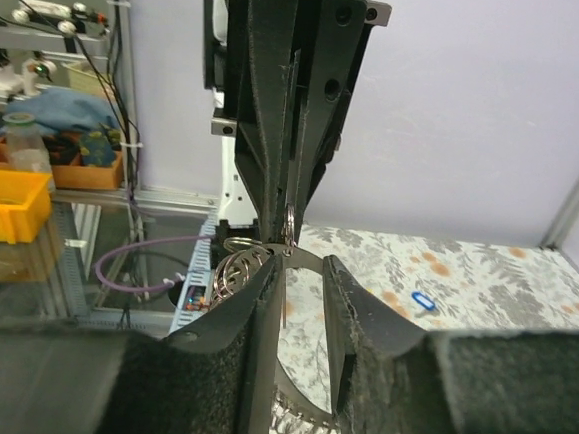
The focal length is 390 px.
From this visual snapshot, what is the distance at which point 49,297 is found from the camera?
599mm

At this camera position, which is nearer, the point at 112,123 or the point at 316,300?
the point at 316,300

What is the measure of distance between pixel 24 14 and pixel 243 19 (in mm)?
1856

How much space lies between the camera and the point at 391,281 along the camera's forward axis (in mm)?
736

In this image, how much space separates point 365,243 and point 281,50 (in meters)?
0.685

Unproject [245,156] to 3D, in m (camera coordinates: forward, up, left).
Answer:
(0.229, 0.035, 0.025)

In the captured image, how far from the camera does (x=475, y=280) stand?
0.774 metres

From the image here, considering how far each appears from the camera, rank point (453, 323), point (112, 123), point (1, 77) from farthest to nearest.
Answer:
point (1, 77)
point (112, 123)
point (453, 323)

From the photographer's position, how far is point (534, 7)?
26.98 inches

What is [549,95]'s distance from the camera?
0.773 meters

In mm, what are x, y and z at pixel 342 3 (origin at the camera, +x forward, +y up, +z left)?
(172, 96, -24)

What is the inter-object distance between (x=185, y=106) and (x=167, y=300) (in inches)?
15.17

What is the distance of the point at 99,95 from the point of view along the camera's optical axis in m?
1.020

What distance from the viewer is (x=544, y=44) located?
0.720m

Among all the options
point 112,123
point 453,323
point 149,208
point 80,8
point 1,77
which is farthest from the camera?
point 80,8

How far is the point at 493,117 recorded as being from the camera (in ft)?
2.626

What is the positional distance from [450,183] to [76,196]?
815 millimetres

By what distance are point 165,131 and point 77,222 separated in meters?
0.245

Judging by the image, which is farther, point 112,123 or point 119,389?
point 112,123

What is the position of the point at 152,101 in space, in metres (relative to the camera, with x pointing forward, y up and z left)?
(0.776, 0.228, 0.269)

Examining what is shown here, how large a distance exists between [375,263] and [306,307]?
0.198m

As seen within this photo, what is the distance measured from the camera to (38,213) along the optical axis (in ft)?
2.288

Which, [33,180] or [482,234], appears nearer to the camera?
[33,180]
